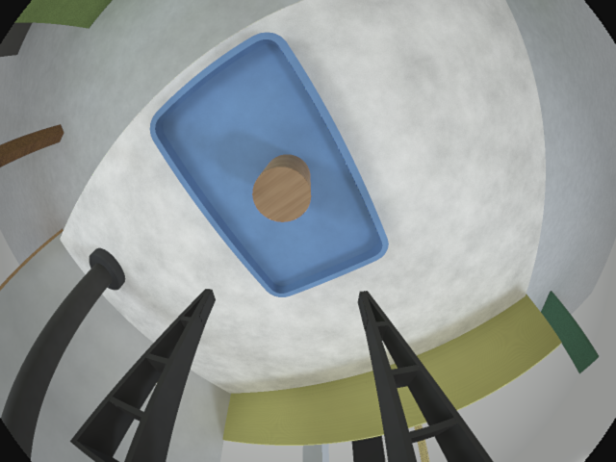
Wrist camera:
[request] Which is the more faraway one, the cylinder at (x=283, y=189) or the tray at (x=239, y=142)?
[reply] tray
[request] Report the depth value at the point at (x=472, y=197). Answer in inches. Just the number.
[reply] 9.7
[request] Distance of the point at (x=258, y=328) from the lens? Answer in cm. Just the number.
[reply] 37.1
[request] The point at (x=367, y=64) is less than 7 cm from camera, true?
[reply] no
